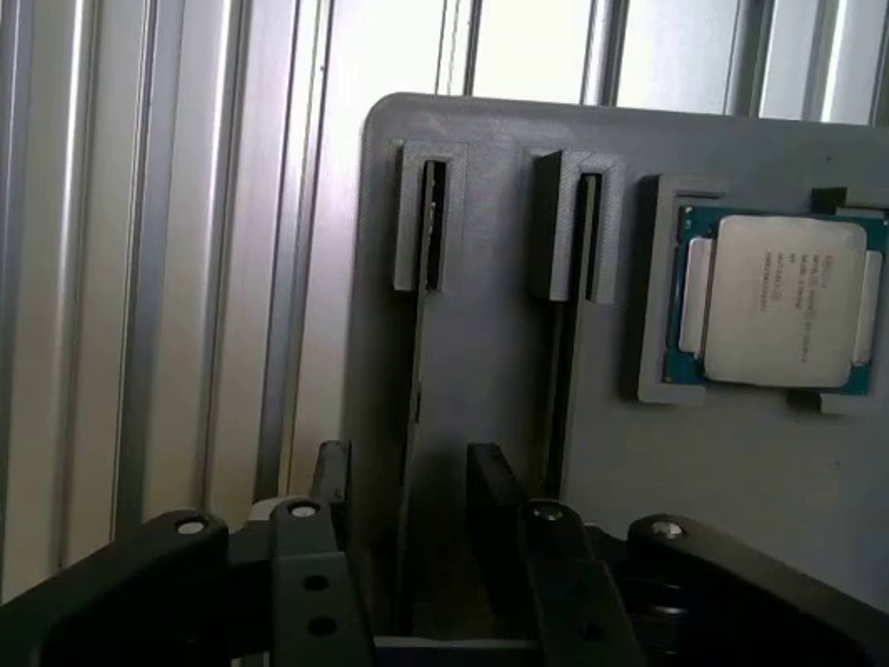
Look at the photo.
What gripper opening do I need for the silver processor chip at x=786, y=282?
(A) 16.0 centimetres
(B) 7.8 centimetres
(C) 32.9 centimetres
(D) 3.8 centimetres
(D) 3.8 centimetres
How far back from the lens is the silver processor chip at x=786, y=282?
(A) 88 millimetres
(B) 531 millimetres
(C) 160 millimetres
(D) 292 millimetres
(C) 160 millimetres
